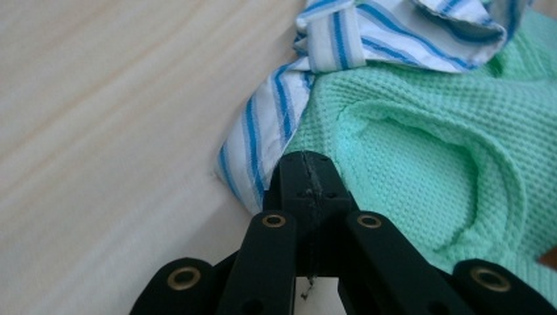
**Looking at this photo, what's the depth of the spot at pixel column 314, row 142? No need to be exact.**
about 11 centimetres

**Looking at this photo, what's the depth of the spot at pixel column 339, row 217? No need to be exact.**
about 8 centimetres

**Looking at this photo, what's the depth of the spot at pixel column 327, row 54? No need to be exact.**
about 11 centimetres

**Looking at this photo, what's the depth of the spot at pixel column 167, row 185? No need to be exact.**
about 11 centimetres

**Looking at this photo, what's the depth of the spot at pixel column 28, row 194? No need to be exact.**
about 11 centimetres

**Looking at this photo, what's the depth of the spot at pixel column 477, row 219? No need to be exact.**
about 10 centimetres

